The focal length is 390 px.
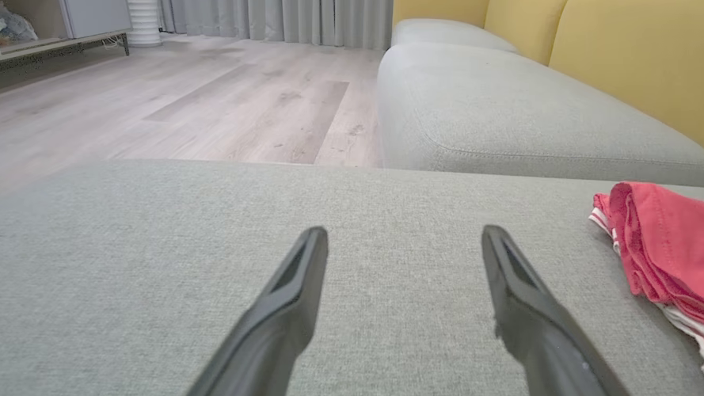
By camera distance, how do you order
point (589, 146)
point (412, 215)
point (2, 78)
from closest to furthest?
1. point (412, 215)
2. point (589, 146)
3. point (2, 78)

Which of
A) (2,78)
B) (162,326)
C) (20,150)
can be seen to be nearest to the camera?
(162,326)

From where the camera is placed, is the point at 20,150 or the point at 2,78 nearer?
the point at 20,150

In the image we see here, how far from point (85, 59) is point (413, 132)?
8.517 feet

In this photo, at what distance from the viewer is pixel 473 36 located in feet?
6.24

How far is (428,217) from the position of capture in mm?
307

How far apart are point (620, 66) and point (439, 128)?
0.72m

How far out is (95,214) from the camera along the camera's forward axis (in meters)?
0.32

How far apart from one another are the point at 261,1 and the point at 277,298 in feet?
12.43

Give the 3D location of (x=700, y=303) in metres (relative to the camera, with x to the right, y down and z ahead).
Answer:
(0.183, 0.056, 0.177)

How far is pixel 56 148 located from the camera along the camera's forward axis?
1342 mm

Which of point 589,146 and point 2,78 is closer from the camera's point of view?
point 589,146

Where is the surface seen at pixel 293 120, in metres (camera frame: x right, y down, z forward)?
(-0.240, -0.323, 1.673)

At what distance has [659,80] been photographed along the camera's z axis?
2.679 feet

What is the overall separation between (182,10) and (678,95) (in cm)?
372.6

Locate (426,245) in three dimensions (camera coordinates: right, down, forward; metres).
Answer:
(0.053, 0.034, 0.271)

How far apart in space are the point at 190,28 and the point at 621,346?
4000 mm

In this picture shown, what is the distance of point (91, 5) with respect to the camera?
7.442 feet

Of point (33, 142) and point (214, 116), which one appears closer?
point (33, 142)

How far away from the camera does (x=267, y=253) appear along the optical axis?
10.49 inches

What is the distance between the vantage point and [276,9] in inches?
134.55

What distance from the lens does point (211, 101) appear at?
1857 millimetres

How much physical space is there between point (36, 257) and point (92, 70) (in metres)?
2.45
